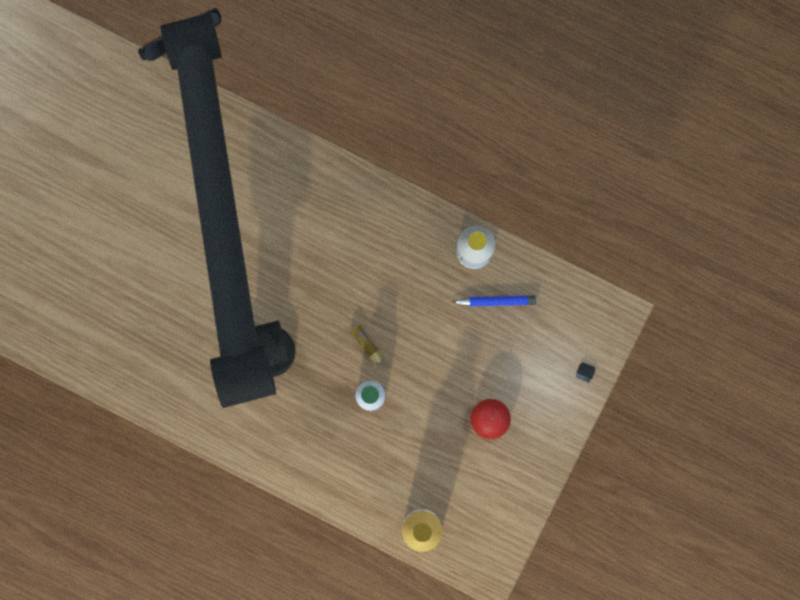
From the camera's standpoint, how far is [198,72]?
8.390ft

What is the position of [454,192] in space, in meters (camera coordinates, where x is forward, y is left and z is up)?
(3.989, -0.118, 0.233)

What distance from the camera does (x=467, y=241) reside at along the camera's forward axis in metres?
2.99

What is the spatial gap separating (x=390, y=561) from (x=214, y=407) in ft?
3.10

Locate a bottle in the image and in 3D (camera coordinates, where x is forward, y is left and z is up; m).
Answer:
(475,247), at (2.971, -0.122, 0.085)

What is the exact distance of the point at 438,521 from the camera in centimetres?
295.0

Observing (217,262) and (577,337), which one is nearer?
(217,262)

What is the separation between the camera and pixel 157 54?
107.55 inches

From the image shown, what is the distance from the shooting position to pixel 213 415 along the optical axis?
3103 millimetres

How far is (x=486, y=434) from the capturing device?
9.995ft

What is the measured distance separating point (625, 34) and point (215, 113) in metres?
1.69

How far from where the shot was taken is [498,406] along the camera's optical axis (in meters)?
3.05

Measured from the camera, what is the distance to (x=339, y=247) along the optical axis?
3127 mm

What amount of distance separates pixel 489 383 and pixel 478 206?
37.26 inches

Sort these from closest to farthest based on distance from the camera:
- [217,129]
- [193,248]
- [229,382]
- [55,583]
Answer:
[229,382]
[217,129]
[193,248]
[55,583]

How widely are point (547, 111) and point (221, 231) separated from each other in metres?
1.67

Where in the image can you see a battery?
[367, 345]

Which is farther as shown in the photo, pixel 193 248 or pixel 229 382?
pixel 193 248

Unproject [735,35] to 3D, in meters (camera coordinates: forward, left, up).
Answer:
(4.016, -0.733, 0.578)
